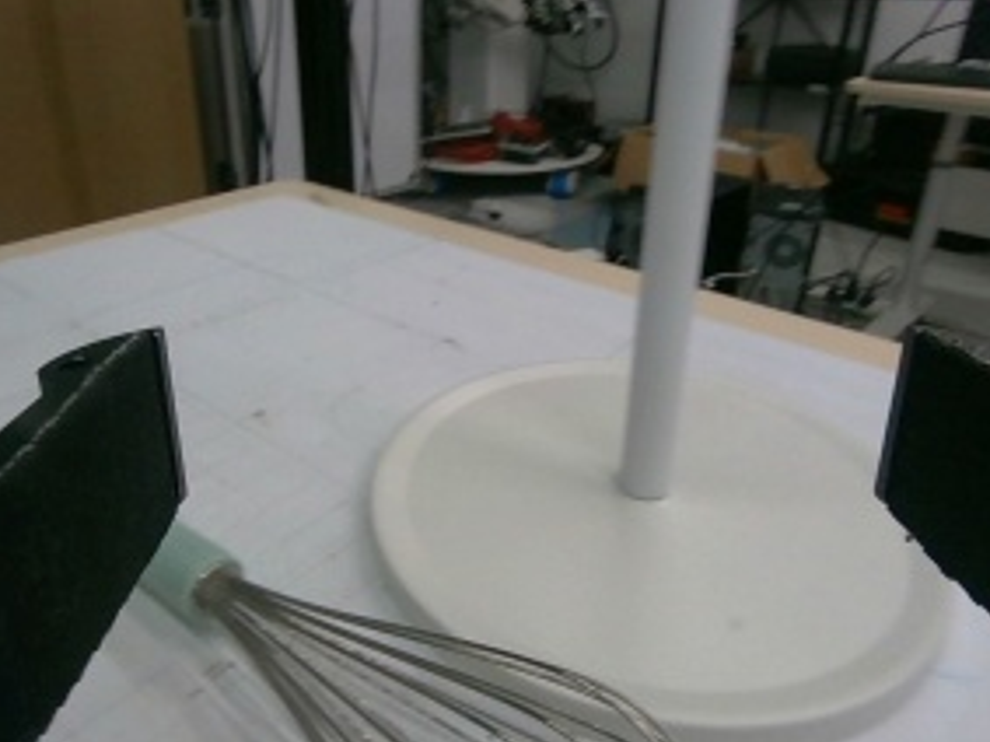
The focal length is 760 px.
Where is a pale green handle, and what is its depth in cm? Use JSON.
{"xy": [187, 561], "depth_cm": 23.3}
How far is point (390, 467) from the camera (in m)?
0.302
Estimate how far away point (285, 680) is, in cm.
21.4
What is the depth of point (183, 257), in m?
0.555
